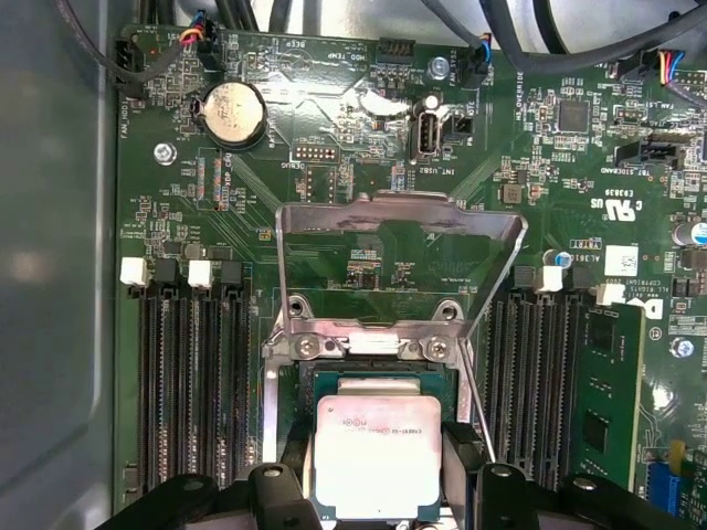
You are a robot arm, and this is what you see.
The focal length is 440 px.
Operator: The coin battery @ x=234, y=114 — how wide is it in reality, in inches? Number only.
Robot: 0.9
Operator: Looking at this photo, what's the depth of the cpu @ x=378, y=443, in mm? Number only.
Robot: 149
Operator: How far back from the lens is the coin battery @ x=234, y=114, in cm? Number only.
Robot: 14.9
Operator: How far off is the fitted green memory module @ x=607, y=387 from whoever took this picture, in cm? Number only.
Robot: 14.7
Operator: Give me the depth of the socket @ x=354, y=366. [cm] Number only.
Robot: 15.6
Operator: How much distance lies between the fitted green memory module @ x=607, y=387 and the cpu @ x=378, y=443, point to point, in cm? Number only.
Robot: 8.0
